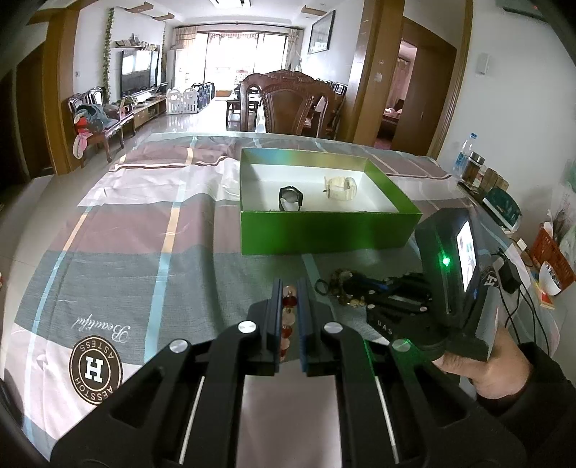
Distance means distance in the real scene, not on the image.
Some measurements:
The straight-line distance between the spot at (446,126) and the spot at (302,225) is 132.0 cm.
The depth of the spot at (349,274) is 27.2 cm.
The estimated depth of the spot at (293,113) from the camera is 94.7 cm.
Relative to the camera, the spot at (190,161) sits at a depth of 48.2 cm.
In camera coordinates, the spot at (274,90) has a depth of 87.7 cm.
